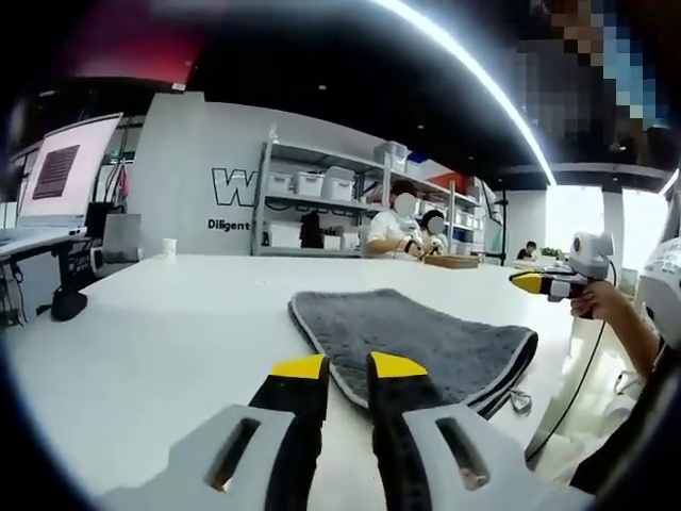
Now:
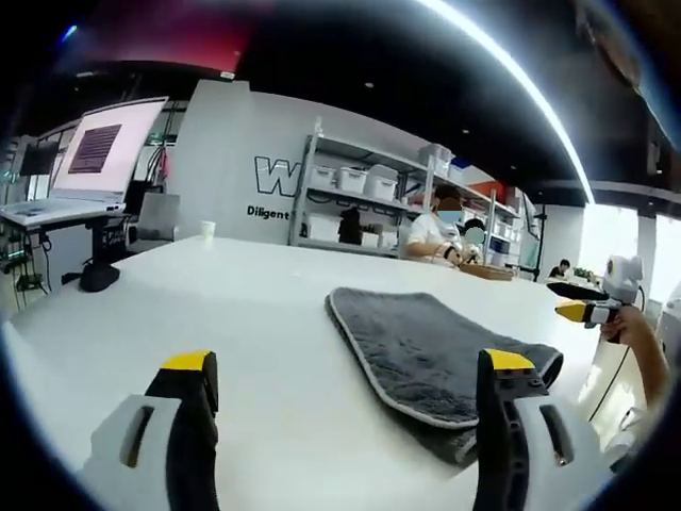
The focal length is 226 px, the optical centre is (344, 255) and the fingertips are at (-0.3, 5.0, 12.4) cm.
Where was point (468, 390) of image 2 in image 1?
[441, 380]
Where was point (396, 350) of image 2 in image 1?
[360, 349]
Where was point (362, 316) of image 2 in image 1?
[324, 318]
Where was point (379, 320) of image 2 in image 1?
[342, 321]
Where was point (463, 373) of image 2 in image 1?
[432, 363]
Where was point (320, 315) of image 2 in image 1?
[284, 321]
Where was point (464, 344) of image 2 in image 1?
[430, 335]
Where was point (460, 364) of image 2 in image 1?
[427, 356]
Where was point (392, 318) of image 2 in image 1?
[355, 317]
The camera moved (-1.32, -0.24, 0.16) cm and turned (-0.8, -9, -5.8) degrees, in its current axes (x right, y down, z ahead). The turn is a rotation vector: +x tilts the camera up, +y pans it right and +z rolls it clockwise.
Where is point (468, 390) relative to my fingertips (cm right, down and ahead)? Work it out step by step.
Same point in image 1: (441, 380)
Lens distortion: too large to triangulate
Estimated depth ≈ 15.2 cm
Right of the camera ≈ 11.1 cm
Down from the camera ≈ 12.0 cm
From the fingertips = (right, down, depth) - fingertips = (11.1, 12.0, 15.2) - (-0.3, 5.0, 12.4) = (11.4, 7.0, 2.8) cm
Between the fingers? no
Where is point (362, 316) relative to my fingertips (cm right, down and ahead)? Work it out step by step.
Same point in image 1: (324, 318)
Lens distortion: small
With the camera's turn undone = (324, 318) rotated by (0.8, 9, 5.8) degrees = (353, 314)
Disparity in x = 353 - 362 = -9 px, too small to triangulate
Estimated depth ≈ 31.4 cm
Right of the camera ≈ 2.6 cm
Down from the camera ≈ 8.7 cm
From the fingertips = (right, down, depth) - fingertips = (2.6, 8.7, 31.4) - (-0.3, 5.0, 12.4) = (2.9, 3.7, 19.0) cm
Between the fingers? no
